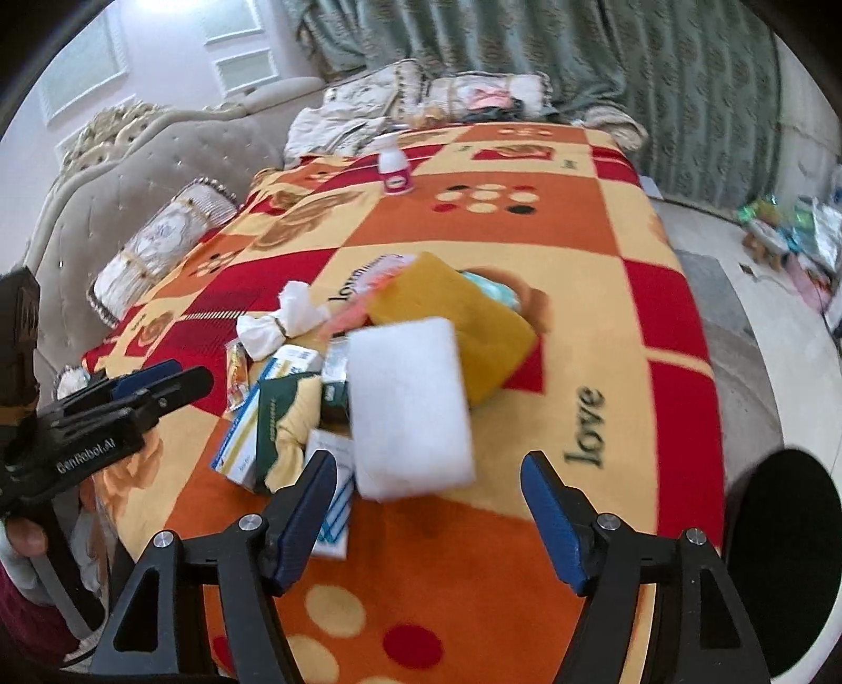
> If the small white bottle stays put, does the white foam block seen at x=410, y=423 need a nudge closer to the camera or farther from the camera to meet it?
Farther
> Looking at the gripper camera image, is the white foam block seen at x=410, y=423 narrower than 3 inches?
Yes
> Relative to the photo, should the white foam block seen at x=410, y=423 be pushed down or up so it arrives at the padded headboard seen at x=217, y=134?
Up
> Does the small white bottle need to move down or up in the image so that it reaches the white foam block seen at x=410, y=423?
Down
> right or left: where does the padded headboard seen at x=217, y=134 have to go to get to the small white bottle?
Right
> Pick the padded headboard seen at x=217, y=134 as your reference: is the white foam block seen at x=410, y=423 to the left or to the right in the frame?
Right
